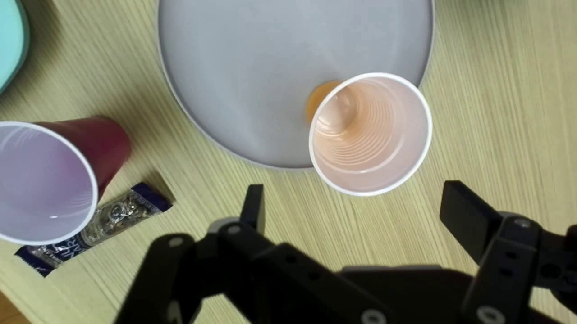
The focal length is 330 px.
| the spot at pixel (349,308) / the spot at pixel (257,293) distance (m) | 0.035 |
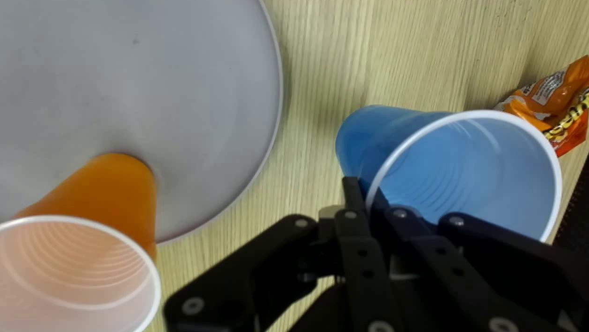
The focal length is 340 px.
| the spot at pixel (115,14) / the spot at pixel (67,145) distance (m) | 0.103 |
